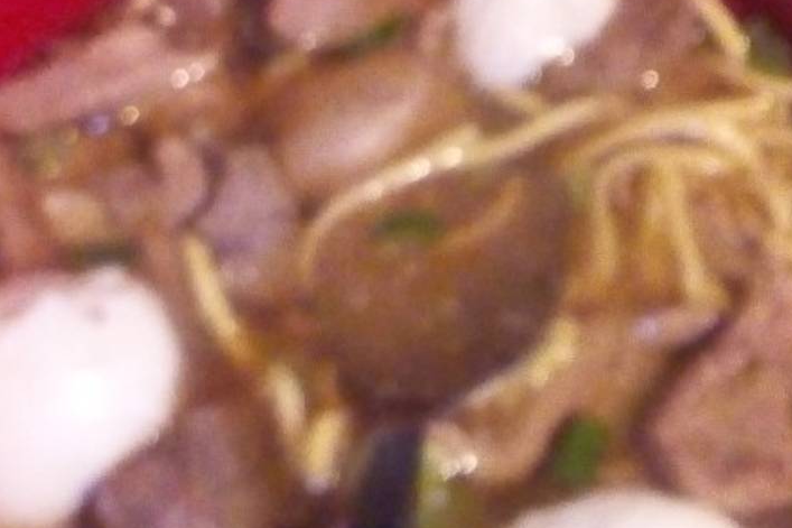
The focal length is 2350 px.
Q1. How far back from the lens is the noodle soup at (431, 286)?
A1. About 35.2 cm

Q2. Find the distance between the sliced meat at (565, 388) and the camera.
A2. About 34.8 cm

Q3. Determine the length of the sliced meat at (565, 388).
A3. About 4.4 cm

